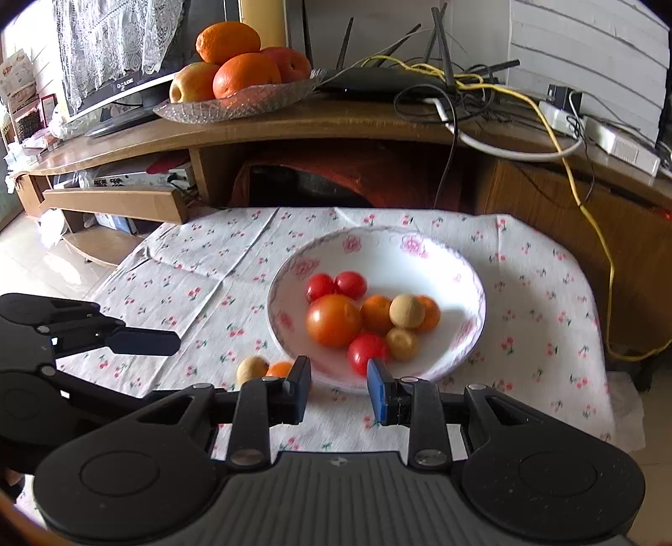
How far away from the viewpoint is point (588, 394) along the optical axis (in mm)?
185

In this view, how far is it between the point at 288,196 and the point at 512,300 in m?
0.346

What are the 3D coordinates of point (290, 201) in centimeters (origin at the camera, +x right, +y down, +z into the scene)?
(-7.1, -13.9, 46.3)

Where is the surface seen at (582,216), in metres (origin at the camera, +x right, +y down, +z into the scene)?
(0.278, -0.086, 0.266)

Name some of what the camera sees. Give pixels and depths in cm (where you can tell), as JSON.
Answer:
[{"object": "small orange", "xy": [280, 368]}, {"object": "large tomato", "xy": [334, 320], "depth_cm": 22.1}, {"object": "white flowered bowl", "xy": [378, 235], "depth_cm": 30.6}, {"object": "loose longan", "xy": [251, 368], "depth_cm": 21.6}]

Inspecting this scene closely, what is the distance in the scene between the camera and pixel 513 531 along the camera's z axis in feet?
0.108

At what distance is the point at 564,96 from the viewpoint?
0.294 meters

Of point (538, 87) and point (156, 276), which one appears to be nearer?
point (156, 276)

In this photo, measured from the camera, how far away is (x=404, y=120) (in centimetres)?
28.4

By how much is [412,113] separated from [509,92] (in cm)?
12.6

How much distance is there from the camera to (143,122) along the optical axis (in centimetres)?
49.2

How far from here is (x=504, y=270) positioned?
0.289 meters

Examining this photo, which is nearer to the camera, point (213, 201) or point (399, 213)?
point (399, 213)

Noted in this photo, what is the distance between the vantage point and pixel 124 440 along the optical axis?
5.2cm

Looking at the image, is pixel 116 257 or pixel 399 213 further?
pixel 116 257

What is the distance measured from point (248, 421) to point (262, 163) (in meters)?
0.428

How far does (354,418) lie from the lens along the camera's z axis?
0.208 meters

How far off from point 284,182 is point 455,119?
273 millimetres
